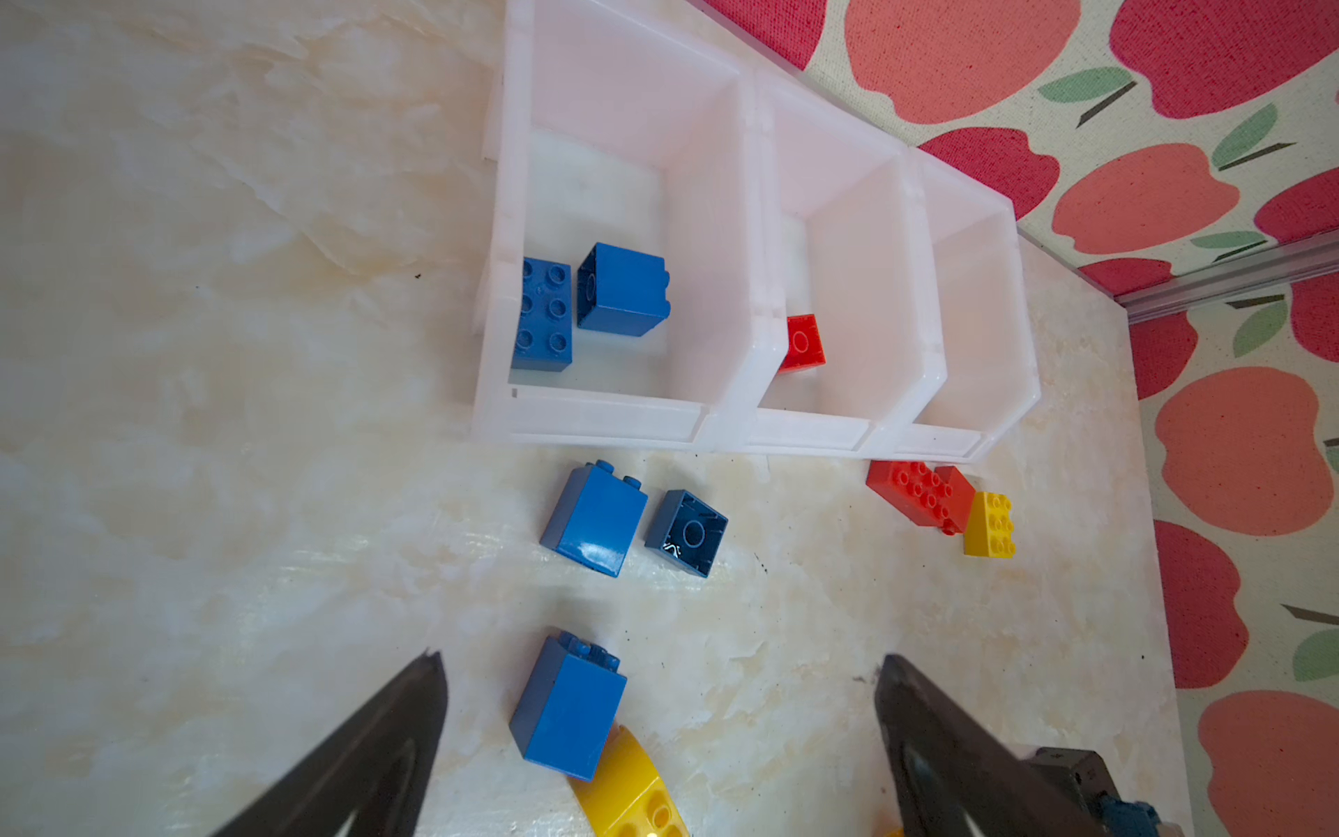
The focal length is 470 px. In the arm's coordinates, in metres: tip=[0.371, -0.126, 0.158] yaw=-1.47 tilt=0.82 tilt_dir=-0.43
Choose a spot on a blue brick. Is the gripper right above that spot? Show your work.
Blue brick: at (565, 713)
Going straight down, the gripper lands at: (515, 588)
Gap right in the picture: about 0.017 m
Gap up in the picture: about -0.043 m
Picture right, in the arm's axes = (cos(yaw), sin(yaw)) = (cos(-1.47), sin(-1.47)) = (0.101, -0.995)
Picture up, in the arm's axes = (-sin(yaw), cos(yaw)) = (0.995, 0.101)
Move = gap right * picture right + gap up * picture up = 0.017 * (0.101, -0.995) + (-0.043) * (0.995, 0.101) = (-0.041, -0.021) m
Target = tip + move = (0.371, -0.126) + (-0.041, -0.021) = (0.330, -0.147) m
Length of the move = sqrt((-0.041)^2 + (-0.021)^2) = 0.046 m
Lined up (within 0.02 m)? 0.046 >= 0.02, so no
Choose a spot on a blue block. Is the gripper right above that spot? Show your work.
Blue block: at (621, 277)
Going straight down, the gripper lands at: (515, 588)
Gap right in the picture: about 0.035 m
Gap up in the picture: about 0.138 m
Picture right, in the arm's axes = (cos(yaw), sin(yaw)) = (cos(-1.47), sin(-1.47)) = (0.101, -0.995)
Picture up, in the arm's axes = (-sin(yaw), cos(yaw)) = (0.995, 0.101)
Move = gap right * picture right + gap up * picture up = 0.035 * (0.101, -0.995) + 0.138 * (0.995, 0.101) = (0.141, -0.021) m
Target = tip + move = (0.371, -0.126) + (0.141, -0.021) = (0.512, -0.147) m
Length of the move = sqrt(0.141^2 + (-0.021)^2) = 0.143 m
Lined up (within 0.02 m)? 0.143 >= 0.02, so no
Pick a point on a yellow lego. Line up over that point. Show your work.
Yellow lego: at (987, 542)
Going straight down, the gripper lands at: (515, 588)
Gap right in the picture: about 0.350 m
Gap up in the picture: about 0.012 m
Picture right, in the arm's axes = (cos(yaw), sin(yaw)) = (cos(-1.47), sin(-1.47)) = (0.101, -0.995)
Picture up, in the arm's axes = (-sin(yaw), cos(yaw)) = (0.995, 0.101)
Move = gap right * picture right + gap up * picture up = 0.350 * (0.101, -0.995) + 0.012 * (0.995, 0.101) = (0.047, -0.347) m
Target = tip + move = (0.371, -0.126) + (0.047, -0.347) = (0.418, -0.473) m
Length of the move = sqrt(0.047^2 + (-0.347)^2) = 0.350 m
Lined up to begin with (within 0.02 m)? 0.350 >= 0.02, so no
